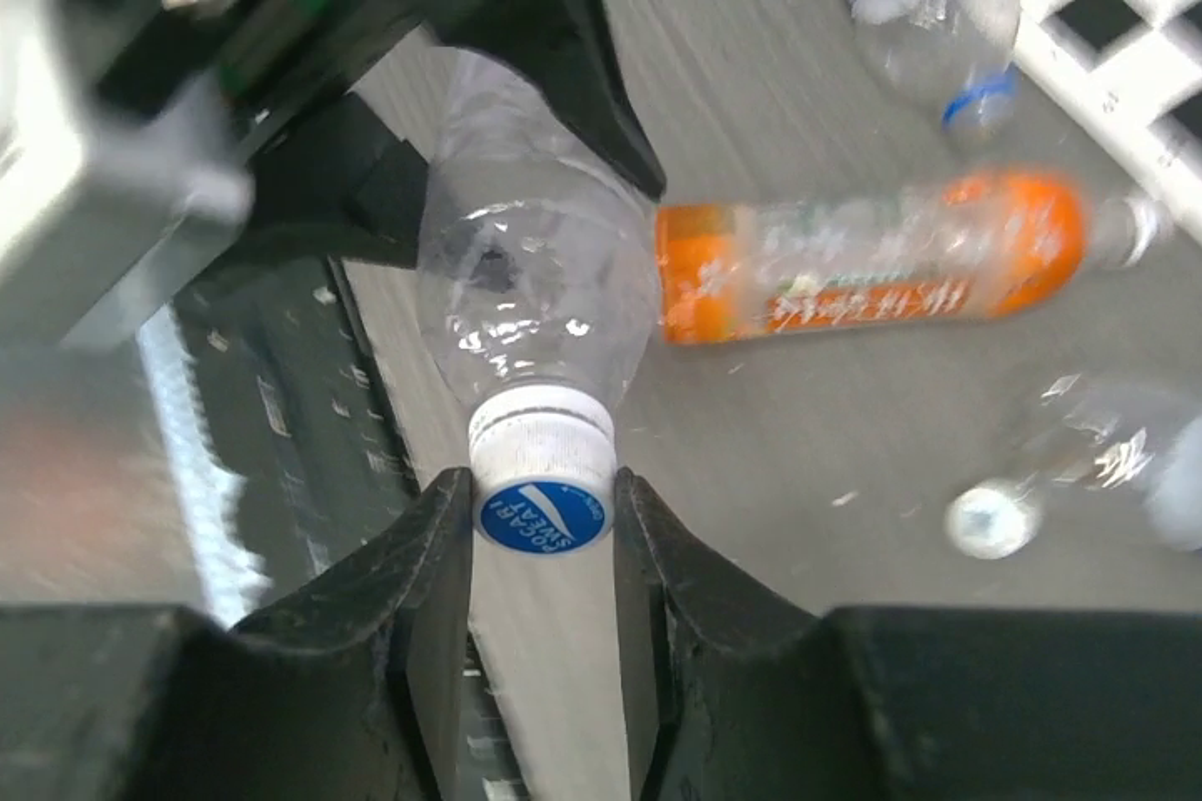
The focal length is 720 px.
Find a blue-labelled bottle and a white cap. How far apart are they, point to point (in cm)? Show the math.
Blue-labelled bottle: at (1136, 446), depth ≈ 26.3 cm
White cap: at (541, 426), depth ≈ 13.9 cm
Difference in the image plane ≈ 21.6 cm
Depth difference = 26.3 - 13.9 = 12.4 cm
Straight-line distance = sqrt(difference in the image plane^2 + depth difference^2) = sqrt(21.6^2 + 12.4^2) = 24.9 cm
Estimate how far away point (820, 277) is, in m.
0.302
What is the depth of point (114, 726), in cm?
3.1
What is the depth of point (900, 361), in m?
0.343
